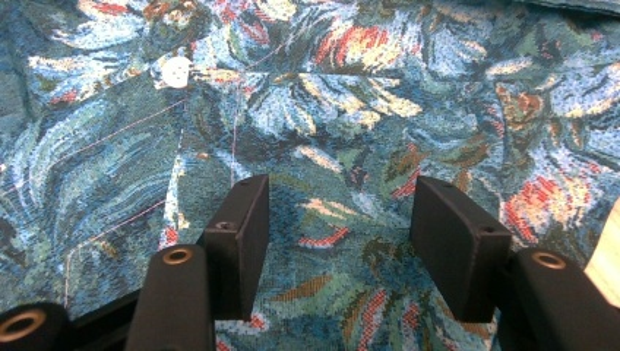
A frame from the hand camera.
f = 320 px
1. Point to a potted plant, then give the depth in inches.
I can't answer that: there isn't a potted plant in the photo.
